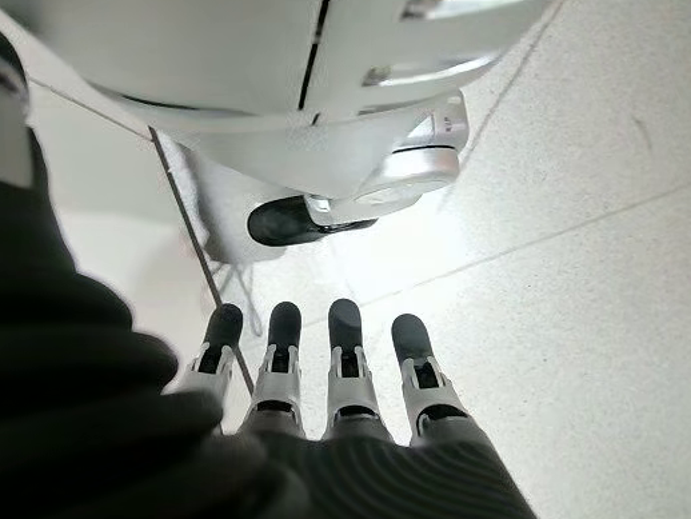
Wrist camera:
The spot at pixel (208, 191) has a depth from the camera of 0.509m.
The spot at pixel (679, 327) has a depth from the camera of 0.554m.
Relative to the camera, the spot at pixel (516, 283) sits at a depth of 0.542m.
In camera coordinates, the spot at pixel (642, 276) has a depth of 0.549m.
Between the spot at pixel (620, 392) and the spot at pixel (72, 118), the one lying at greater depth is the spot at pixel (620, 392).
